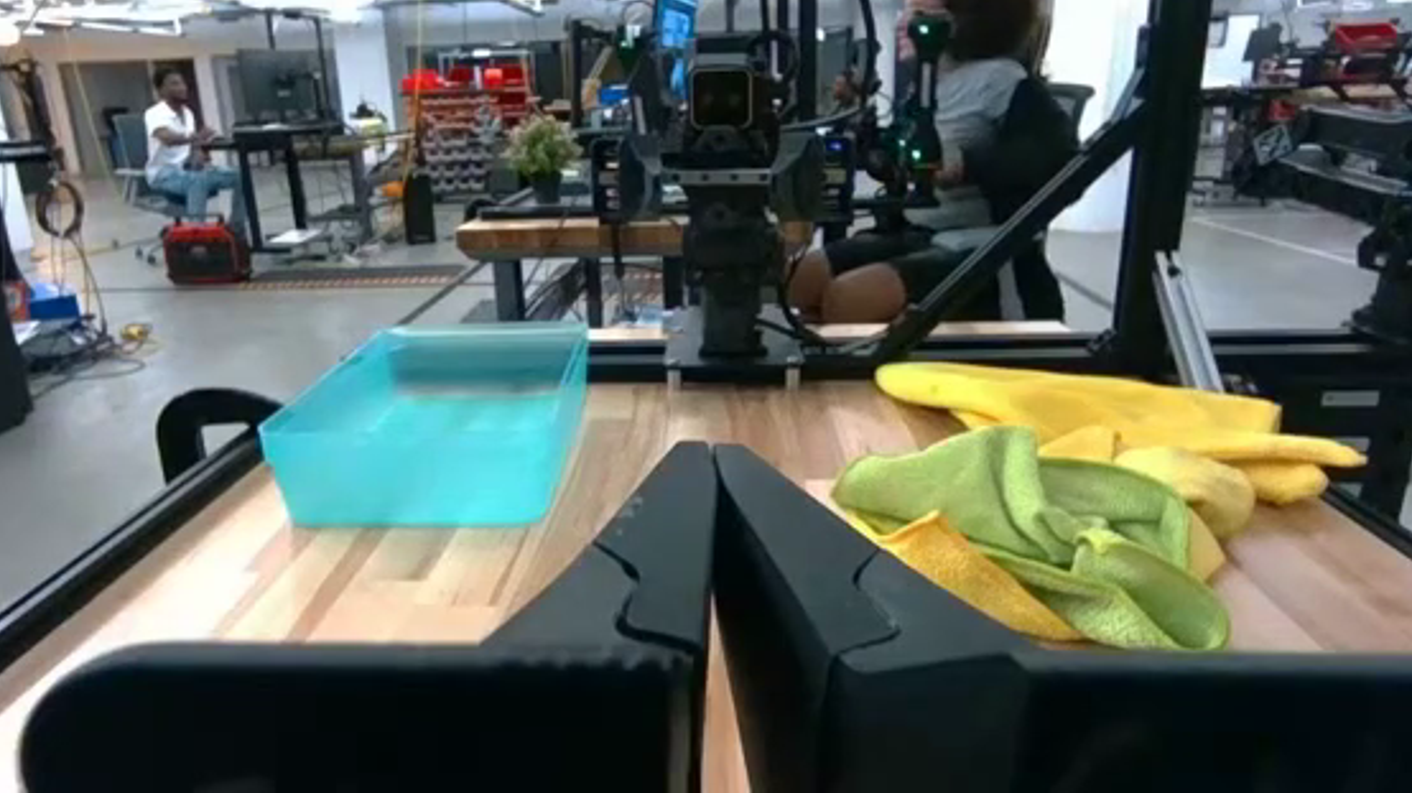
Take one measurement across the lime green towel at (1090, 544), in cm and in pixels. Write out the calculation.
Real size: about 16.9 cm
Opposite edges: (890, 456), (1219, 601)
Size in pixels = sqrt((1219 - 890)^2 + (601 - 456)^2) = 360 px
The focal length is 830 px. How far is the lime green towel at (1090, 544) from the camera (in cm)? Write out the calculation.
Distance from the camera = focal length * real size / size in pixels = 830 * 16.9 / 360 = 39.0 cm
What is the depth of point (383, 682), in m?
0.035
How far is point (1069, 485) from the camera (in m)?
0.452
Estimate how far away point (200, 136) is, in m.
4.810
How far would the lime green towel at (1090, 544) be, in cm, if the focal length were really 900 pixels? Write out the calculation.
Distance from the camera = focal length * real size / size in pixels = 900 * 16.9 / 360 = 42.2 cm
